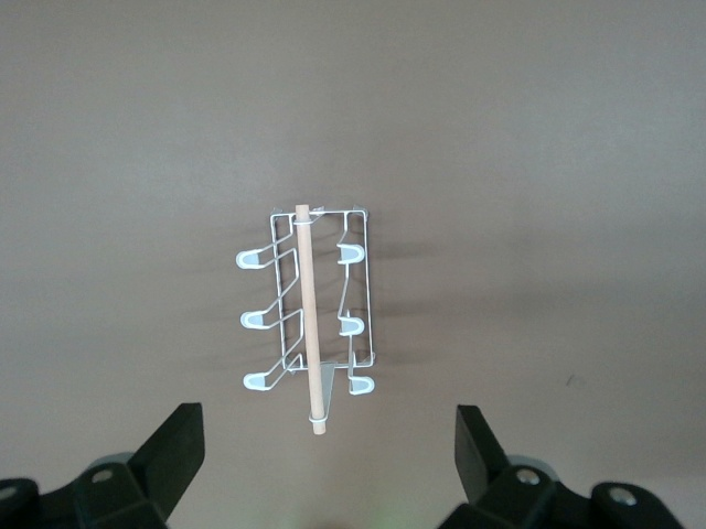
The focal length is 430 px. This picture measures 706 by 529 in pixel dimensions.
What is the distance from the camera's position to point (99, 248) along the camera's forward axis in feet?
2.012

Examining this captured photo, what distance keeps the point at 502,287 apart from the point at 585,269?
12.0 centimetres

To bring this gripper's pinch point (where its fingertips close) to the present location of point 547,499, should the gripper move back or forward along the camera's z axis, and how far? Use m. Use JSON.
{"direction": "back", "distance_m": 0.067}

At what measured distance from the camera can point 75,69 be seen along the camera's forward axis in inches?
22.56

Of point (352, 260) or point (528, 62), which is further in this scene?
point (528, 62)

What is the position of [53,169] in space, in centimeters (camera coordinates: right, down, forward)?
(-42.6, -14.1, 59.5)

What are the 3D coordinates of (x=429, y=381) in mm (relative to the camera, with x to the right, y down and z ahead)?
(110, 169, 641)

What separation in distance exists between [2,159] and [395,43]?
566mm

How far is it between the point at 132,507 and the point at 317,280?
1.740ft

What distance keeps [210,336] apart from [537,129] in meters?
0.550

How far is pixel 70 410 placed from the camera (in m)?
0.657

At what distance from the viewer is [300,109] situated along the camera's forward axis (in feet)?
1.895

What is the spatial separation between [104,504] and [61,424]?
0.724m

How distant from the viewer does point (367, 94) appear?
0.573m

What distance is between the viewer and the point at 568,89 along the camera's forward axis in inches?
22.37

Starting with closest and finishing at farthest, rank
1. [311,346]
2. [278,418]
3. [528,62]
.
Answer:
1. [311,346]
2. [528,62]
3. [278,418]

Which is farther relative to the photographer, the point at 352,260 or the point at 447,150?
the point at 447,150

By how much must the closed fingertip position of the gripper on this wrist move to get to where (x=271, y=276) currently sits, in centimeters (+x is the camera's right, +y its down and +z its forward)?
(-11.2, -5.2, 45.3)

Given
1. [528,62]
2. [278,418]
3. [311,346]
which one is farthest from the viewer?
[278,418]

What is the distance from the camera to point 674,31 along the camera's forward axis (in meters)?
0.555

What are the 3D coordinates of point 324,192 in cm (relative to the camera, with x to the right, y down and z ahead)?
(-4.4, -10.7, 59.5)

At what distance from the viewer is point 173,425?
12.9cm

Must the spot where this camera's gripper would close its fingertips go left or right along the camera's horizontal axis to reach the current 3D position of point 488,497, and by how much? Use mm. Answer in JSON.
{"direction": "right", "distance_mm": 41}

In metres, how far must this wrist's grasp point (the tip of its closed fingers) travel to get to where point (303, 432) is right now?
0.534

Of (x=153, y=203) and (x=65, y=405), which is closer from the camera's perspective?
(x=153, y=203)

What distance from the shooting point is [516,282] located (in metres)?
0.614

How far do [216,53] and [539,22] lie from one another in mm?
429
